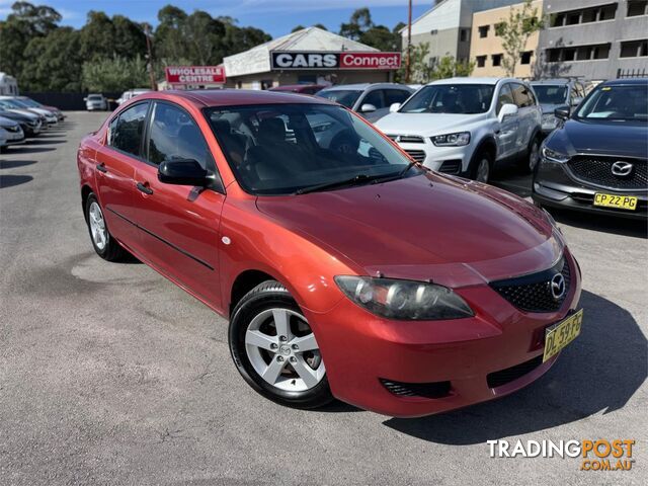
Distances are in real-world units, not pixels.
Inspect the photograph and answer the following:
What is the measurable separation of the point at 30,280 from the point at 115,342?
172 centimetres

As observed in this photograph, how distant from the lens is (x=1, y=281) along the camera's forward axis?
467 cm

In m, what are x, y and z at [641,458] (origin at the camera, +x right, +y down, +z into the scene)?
(1.49, 1.01, 2.42)

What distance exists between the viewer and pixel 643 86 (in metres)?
6.92

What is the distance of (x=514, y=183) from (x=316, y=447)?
753cm

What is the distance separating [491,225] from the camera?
2824 millimetres

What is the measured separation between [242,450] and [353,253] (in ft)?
3.59

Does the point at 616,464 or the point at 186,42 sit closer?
the point at 616,464

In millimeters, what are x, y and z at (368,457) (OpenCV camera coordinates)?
(208, 1012, 2436)

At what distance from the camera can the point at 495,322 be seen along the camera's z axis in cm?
227

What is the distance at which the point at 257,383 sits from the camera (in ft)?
9.36

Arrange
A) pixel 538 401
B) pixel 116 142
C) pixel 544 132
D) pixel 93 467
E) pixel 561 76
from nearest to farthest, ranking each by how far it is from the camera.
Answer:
pixel 93 467 < pixel 538 401 < pixel 116 142 < pixel 544 132 < pixel 561 76

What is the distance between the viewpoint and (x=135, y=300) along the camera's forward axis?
423 cm

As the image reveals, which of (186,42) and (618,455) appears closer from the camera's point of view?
(618,455)

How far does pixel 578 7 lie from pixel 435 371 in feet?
160

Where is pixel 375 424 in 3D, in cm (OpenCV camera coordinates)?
(26, 94, 267)

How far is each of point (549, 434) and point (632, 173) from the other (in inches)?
155

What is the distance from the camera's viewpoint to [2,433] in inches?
102

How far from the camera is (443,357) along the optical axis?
7.27 ft

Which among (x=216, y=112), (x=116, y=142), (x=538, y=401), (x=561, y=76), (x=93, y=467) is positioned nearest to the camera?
(x=93, y=467)

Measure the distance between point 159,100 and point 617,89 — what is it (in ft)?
20.4

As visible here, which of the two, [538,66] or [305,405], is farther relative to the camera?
[538,66]

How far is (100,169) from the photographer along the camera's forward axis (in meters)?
4.54
